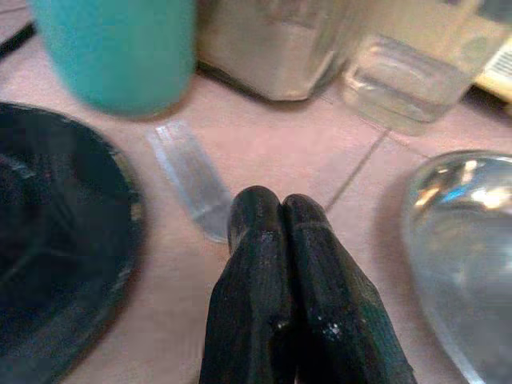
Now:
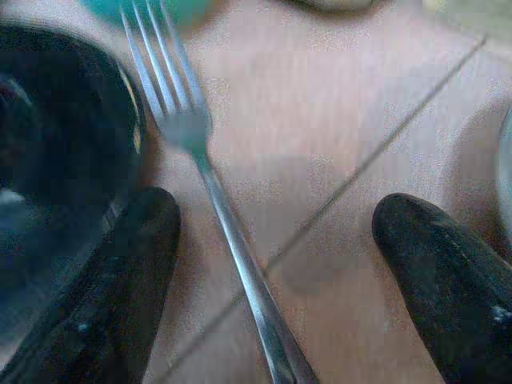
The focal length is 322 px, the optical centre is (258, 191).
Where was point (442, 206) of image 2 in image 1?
[369, 258]
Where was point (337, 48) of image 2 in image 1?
[284, 132]
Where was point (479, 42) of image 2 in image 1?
[386, 130]
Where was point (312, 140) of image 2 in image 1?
hidden
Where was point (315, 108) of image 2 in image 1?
[270, 182]
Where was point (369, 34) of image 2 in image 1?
[307, 121]
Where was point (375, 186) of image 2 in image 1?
hidden
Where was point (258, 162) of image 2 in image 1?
hidden
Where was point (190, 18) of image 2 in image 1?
[165, 105]
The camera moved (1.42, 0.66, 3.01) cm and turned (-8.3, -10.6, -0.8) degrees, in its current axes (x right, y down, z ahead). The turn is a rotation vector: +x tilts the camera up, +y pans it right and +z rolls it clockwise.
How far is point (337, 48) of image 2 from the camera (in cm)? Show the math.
In image 1: (284, 132)
Lens distortion: small
Without the rotation = (284, 132) rotated by (8.3, 10.6, 0.8) degrees = (349, 80)
Parallax in y = 80 − 48 = 32 px
Pixels from centre = 80 − 191 = -111 px
Depth = (focal length × move down − pixels from centre × move ahead) / parallax = (322 × 0.66 − (-111) × 3.01) / 32 = (212.52 − (-334.11)) / 32 = 546.63 / 32 = 17.1 cm
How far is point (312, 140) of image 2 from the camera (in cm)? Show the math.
In image 1: hidden, so can't triangulate
Depth by eye ≈ 13.5 cm
